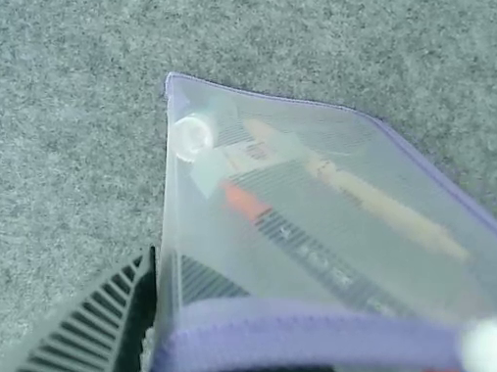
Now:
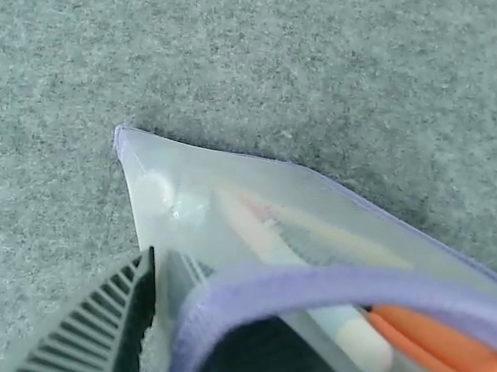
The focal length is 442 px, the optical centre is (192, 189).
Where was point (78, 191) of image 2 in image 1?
[146, 131]
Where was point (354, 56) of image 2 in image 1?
[476, 62]
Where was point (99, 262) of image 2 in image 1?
[151, 211]
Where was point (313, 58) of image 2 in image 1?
[432, 52]
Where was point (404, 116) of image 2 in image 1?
out of view
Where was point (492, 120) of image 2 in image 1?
out of view
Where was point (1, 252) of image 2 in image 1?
[52, 173]
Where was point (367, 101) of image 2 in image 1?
[475, 114]
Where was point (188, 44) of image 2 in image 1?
[302, 0]
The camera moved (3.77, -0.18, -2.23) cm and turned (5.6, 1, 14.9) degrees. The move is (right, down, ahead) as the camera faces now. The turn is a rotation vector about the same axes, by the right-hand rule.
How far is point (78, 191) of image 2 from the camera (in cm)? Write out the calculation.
Match in image 1: (146, 131)
Lens distortion: small
Without the rotation = (146, 131) rotated by (-5.6, -1, -14.9) degrees = (131, 189)
Shift in x = 131 - 78 = 53 px
Pixels from centre = 131 - 192 = -61 px
Depth = (focal length × move right - pixels from centre × move ahead) / shift = (442 × 3.77 - (-61) × (-2.23)) / 53 = (1666.34 - 136.03) / 53 = 1530.31 / 53 = 28.9 cm
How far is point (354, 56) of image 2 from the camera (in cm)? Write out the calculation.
Match in image 1: (476, 62)
Lens distortion: small
Without the rotation = (476, 62) rotated by (-5.6, -1, -14.9) degrees = (422, 44)
Shift in x = 422 - 354 = 68 px
Pixels from centre = 422 - 192 = 230 px
Depth = (focal length × move right - pixels from centre × move ahead) / shift = (442 × 3.77 - 230 × (-2.23)) / 68 = (1666.34 - (-512.9)) / 68 = 2179.24 / 68 = 32.0 cm
